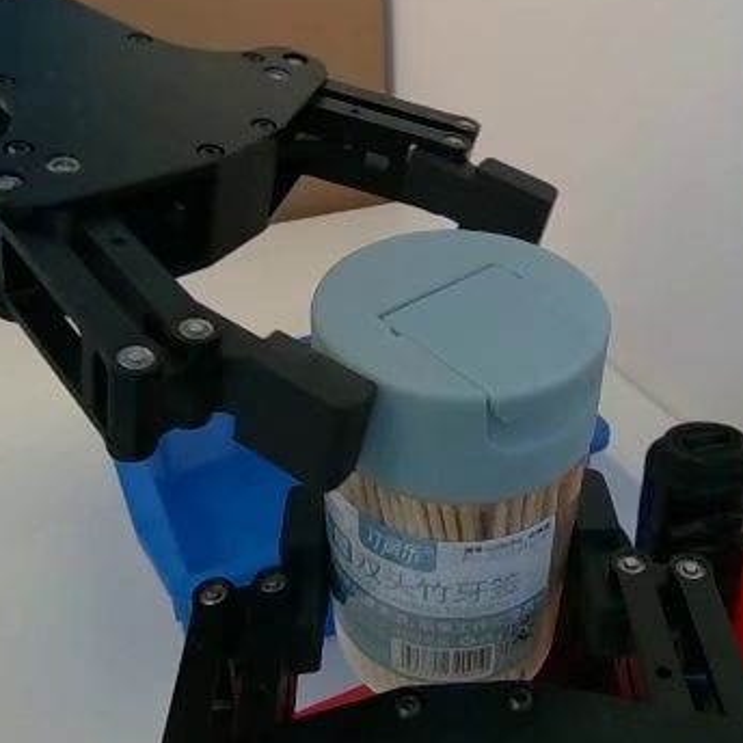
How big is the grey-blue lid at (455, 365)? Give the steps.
Actual size ≈ 4.3 cm
Edges: (315, 345), (600, 386)
Size in pixels = √((600 - 315)² + (386 - 345)²) = 288 px
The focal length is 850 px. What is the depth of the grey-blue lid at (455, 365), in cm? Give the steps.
Depth = focal length · actual size / size in pixels = 850 · 4.3 / 288 = 12.7 cm
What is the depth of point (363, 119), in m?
0.193
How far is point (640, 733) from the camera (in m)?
0.107
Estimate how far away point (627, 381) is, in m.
0.635
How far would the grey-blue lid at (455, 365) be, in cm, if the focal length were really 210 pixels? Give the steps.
Depth = focal length · actual size / size in pixels = 210 · 4.3 / 288 = 3.1 cm
